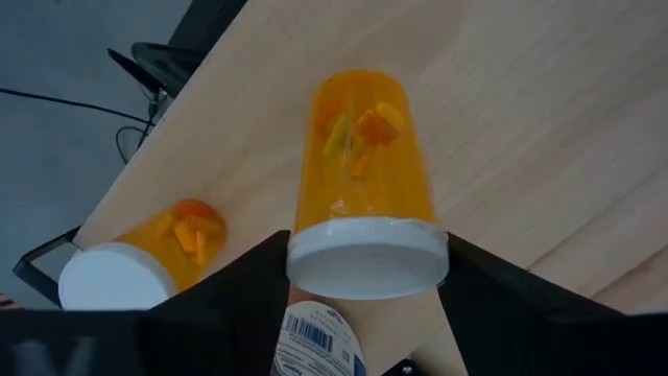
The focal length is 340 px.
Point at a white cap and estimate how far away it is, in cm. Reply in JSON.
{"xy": [365, 257], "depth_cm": 8.3}
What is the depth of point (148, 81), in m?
0.652
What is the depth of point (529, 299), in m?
0.064
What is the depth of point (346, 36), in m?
0.153
